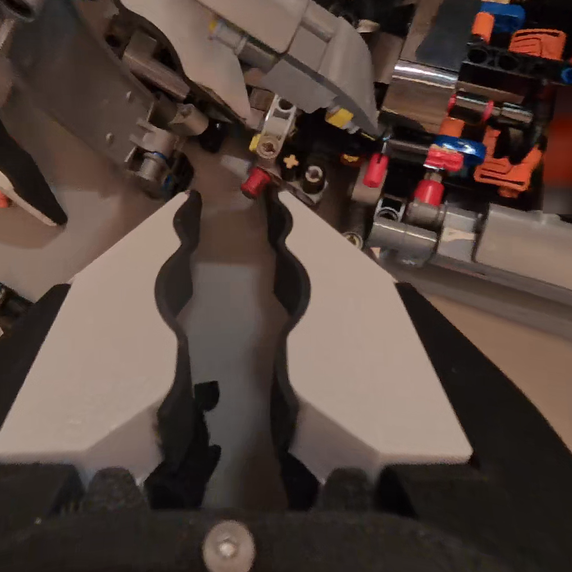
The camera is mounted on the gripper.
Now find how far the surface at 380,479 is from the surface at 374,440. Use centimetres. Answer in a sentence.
A string stretched from the surface at 374,440 to the surface at 380,479 would measure 0.5 centimeters.
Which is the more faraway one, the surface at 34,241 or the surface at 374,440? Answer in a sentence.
As for the surface at 34,241 and the surface at 374,440, the farther away is the surface at 34,241.
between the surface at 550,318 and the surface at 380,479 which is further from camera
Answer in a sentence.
Of the surface at 550,318 and the surface at 380,479, the one farther from the camera is the surface at 550,318.
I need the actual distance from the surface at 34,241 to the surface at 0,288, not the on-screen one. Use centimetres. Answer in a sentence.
In the real scene, the surface at 34,241 and the surface at 0,288 are separated by 2.1 centimeters, point to point.
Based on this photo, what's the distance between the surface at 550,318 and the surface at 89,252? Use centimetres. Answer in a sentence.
The straight-line distance between the surface at 550,318 and the surface at 89,252 is 15.1 centimeters.
